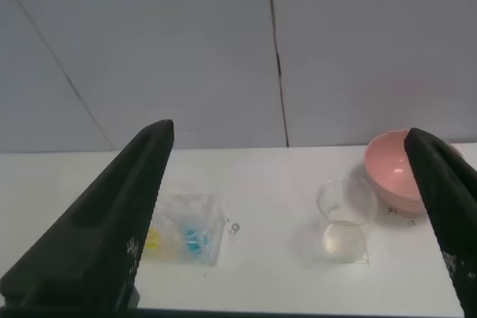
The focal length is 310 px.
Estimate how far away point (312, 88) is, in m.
0.54
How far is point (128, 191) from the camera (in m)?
0.08
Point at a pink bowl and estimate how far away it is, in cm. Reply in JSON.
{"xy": [387, 167], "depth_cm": 54.5}
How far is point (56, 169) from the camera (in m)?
0.69
